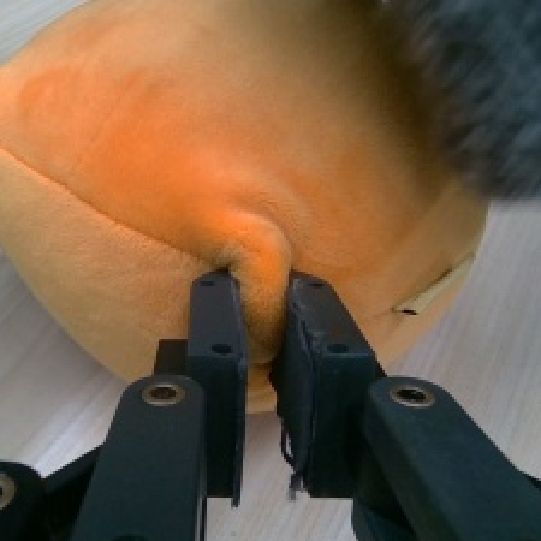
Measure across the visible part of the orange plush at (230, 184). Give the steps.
Physical size ~ 11.0 cm
Edge pixels: (26, 281), (417, 96)
Size in pixels = sqrt((417 - 26)**2 + (281 - 96)**2) = 433 px
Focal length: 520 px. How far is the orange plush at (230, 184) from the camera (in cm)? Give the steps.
Distance from the camera = focal length * physical size / size in pixels = 520 * 11.0 / 433 = 13.2 cm
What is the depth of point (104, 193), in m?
0.130
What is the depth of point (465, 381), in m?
0.172
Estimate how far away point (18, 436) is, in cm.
16.2
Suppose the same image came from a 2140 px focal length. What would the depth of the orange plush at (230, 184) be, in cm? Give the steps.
Distance from the camera = focal length * physical size / size in pixels = 2140 * 11.0 / 433 = 54.4 cm
